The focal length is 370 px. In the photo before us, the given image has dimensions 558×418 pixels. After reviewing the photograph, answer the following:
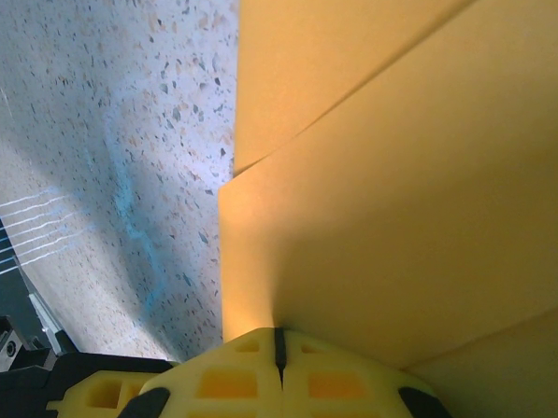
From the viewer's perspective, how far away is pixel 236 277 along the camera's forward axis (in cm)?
9.9

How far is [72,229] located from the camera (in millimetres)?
222

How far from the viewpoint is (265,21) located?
0.062 m

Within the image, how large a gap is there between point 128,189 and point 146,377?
2.66 inches

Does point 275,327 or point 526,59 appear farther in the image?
point 275,327

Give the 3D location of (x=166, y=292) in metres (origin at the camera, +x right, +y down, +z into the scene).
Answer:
(-0.044, 0.033, 0.144)

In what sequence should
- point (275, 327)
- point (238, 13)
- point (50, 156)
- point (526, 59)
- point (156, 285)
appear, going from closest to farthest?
point (526, 59)
point (238, 13)
point (275, 327)
point (156, 285)
point (50, 156)

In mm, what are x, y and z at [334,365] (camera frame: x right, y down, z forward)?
(11, 30, 70)

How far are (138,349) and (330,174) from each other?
0.197 m

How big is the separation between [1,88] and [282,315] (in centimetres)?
23.7

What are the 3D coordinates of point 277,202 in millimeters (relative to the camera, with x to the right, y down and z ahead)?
(0, -1, 76)

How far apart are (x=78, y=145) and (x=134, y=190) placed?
4.8cm

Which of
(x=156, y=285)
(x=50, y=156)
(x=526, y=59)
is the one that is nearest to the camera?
(x=526, y=59)

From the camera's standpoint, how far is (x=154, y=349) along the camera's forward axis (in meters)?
0.188

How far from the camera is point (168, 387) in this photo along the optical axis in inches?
2.47

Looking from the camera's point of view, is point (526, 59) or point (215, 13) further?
point (215, 13)

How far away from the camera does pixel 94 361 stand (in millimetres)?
129

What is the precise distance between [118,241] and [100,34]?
0.090 metres

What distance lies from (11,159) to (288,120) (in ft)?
1.008

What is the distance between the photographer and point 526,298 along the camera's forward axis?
49 mm

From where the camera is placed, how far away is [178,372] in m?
0.067

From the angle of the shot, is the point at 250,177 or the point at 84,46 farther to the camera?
the point at 84,46

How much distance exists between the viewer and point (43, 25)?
0.135 meters
